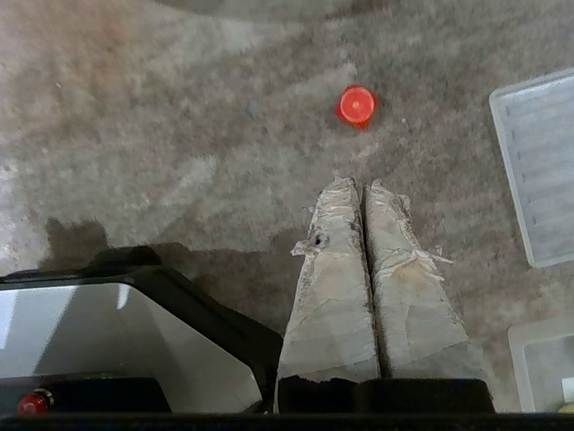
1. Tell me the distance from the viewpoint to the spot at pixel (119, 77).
633 millimeters
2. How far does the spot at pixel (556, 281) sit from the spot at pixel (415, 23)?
440 millimeters
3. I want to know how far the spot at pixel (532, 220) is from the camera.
543 millimeters
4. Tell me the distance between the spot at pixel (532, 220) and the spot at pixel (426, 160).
182 millimeters
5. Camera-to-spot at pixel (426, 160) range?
563 millimeters
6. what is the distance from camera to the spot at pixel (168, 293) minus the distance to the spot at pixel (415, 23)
-142 millimeters
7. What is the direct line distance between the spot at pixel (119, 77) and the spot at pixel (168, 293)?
399 millimeters
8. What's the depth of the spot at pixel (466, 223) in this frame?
561 millimeters
